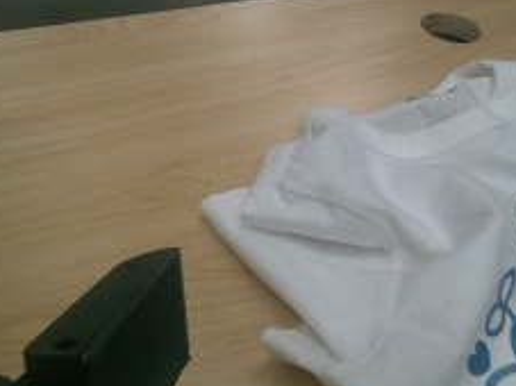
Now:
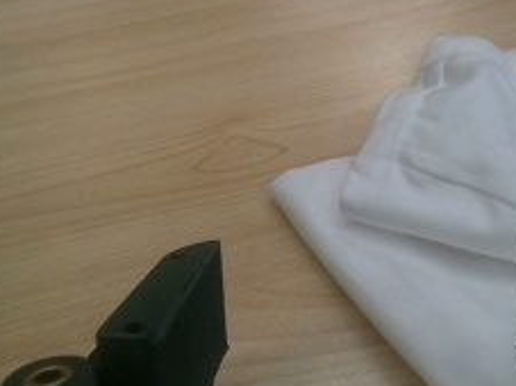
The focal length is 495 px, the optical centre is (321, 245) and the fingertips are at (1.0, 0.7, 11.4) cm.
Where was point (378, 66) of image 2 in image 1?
[275, 127]
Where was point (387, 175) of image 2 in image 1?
[270, 197]
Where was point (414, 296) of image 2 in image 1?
[292, 268]
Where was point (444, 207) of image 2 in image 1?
[303, 213]
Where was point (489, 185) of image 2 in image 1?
[330, 198]
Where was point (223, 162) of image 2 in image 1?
[168, 193]
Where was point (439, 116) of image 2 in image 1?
[301, 159]
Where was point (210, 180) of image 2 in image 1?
[159, 205]
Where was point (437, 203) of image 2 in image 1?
[299, 211]
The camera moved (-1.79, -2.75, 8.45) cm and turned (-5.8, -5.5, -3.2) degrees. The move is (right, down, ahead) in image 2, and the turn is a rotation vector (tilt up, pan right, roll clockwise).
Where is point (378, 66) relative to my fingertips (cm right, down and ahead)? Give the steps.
Match in image 1: (275, 127)
Lens distortion: small
Without the rotation = (275, 127) rotated by (5.8, 5.5, 3.2) degrees = (330, 72)
Disparity in x = 330 − 378 = -48 px
Pixels from centre = 330 − 321 = 9 px
Depth = (focal length × move right − pixels from centre × move ahead) / disparity = (495 × (-1.79) − 9 × 8.45) / (-48) = (-886.05 − 76.05) / (-48) = -962.1 / (-48) = 20.0 cm
Right of the camera = (x − centre x) × depth / focal length = (378 − 321) × 20.0 / 495 = 2.3 cm
Down from the camera = (y − centre y) × depth / focal length = (66 − 245) × 20.0 / 495 = -7.2 cm
From the fingertips = (right, down, depth) − fingertips = (2.3, -7.2, 20.0) − (1.0, 0.7, 11.4) = (1.3, -7.9, 8.6) cm
If I closed now, would that point be between the fingertips? no
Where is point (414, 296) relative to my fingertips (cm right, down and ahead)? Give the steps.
Match in image 1: (292, 268)
Lens distortion: small
Without the rotation = (292, 268) rotated by (5.8, 5.5, 3.2) degrees = (340, 218)
Disparity in y = 218 − 296 = -78 px
Pixels from centre = 218 − 245 = -27 px
Depth = (focal length × move down − pixels from centre × move ahead) / disparity = (495 × (-2.75) − (-27) × 8.45) / (-78) = (-1361.25 − (-228.15)) / (-78) = -1133.1 / (-78) = 14.5 cm
Right of the camera = (x − centre x) × depth / focal length = (414 − 321) × 14.5 / 495 = 2.7 cm
Down from the camera = (y − centre y) × depth / focal length = (296 − 245) × 14.5 / 495 = 1.5 cm
From the fingertips = (right, down, depth) − fingertips = (2.7, 1.5, 14.5) − (1.0, 0.7, 11.4) = (1.7, 0.8, 3.1) cm
If I closed now, would that point be between the fingertips? no
